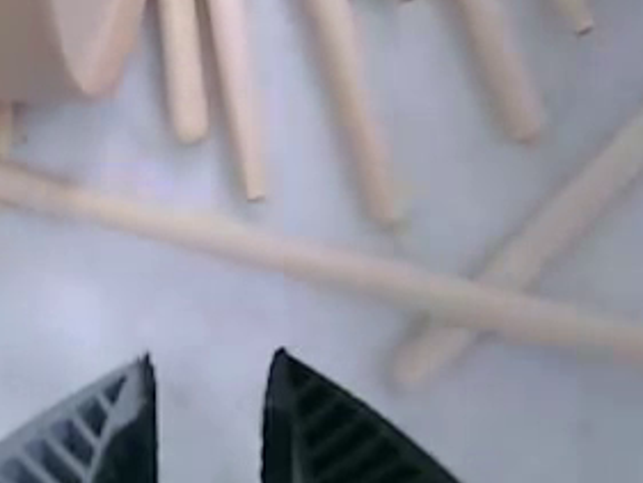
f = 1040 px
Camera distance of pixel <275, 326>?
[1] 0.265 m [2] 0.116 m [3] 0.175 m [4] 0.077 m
[3]
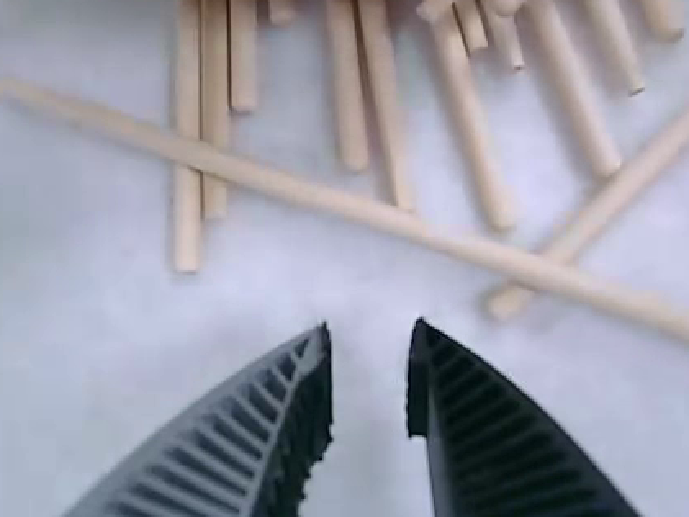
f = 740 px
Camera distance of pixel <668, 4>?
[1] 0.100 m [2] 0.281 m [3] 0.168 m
[3]
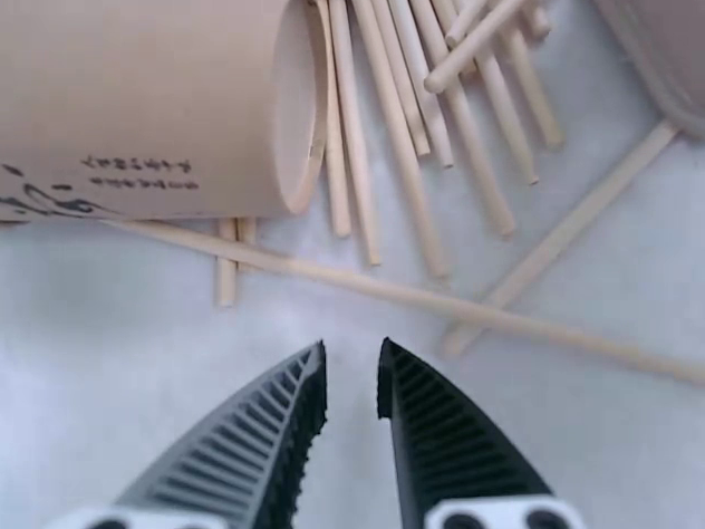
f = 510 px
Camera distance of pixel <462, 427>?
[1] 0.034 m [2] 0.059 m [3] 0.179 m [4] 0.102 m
[4]
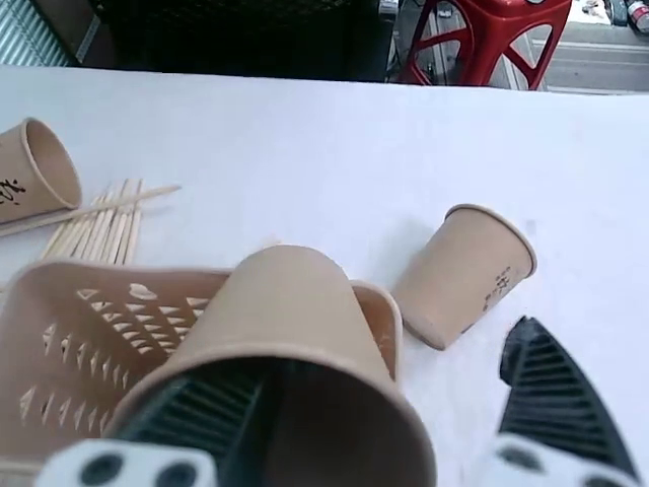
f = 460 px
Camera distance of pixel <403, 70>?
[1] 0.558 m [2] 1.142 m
[2]
